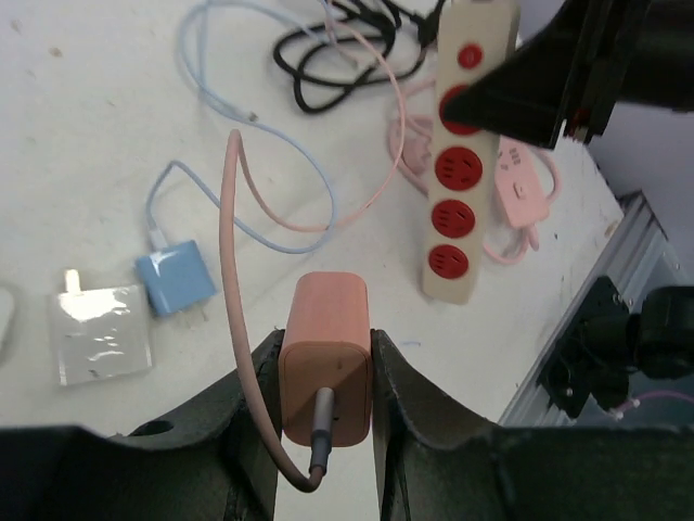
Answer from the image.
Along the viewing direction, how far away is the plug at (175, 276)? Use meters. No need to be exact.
Its depth is about 0.29 meters.

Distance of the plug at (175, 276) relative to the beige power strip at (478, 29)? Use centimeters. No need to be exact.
Best guess: 26 centimeters.

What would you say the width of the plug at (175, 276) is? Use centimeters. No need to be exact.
Probably around 4 centimeters.

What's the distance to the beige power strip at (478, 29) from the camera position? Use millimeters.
It's roughly 269 millimeters from the lens.

